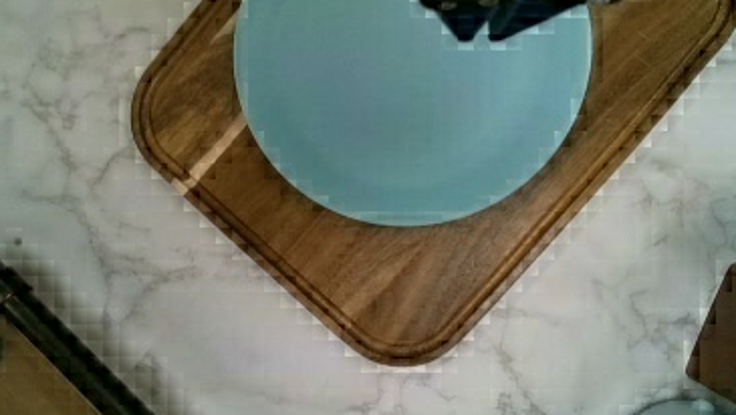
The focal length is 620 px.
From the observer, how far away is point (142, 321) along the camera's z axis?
490 millimetres

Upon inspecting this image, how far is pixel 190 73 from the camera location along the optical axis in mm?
485

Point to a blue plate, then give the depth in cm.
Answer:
[398, 105], 45.7 cm

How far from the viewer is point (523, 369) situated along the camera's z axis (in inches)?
18.15

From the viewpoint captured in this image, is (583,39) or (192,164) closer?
(583,39)

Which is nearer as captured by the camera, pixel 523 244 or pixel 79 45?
pixel 523 244

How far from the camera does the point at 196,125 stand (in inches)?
19.05

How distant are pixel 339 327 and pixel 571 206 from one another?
19.1 cm

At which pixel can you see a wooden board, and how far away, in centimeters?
(398,287), 46.1 centimeters

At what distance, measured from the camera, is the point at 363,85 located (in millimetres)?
460

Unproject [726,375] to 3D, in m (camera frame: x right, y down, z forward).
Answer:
(0.228, 0.107, 0.402)

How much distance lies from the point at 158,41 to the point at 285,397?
11.76 inches

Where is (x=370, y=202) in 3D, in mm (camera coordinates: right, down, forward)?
(1, -4, 445)

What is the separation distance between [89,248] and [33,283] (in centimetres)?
5.5

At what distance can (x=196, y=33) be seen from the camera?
48.6 cm

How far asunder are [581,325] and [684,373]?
0.078 metres

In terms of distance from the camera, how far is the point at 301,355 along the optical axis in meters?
0.475

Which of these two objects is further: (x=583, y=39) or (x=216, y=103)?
(x=216, y=103)

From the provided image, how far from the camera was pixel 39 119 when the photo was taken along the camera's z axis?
1.659 ft
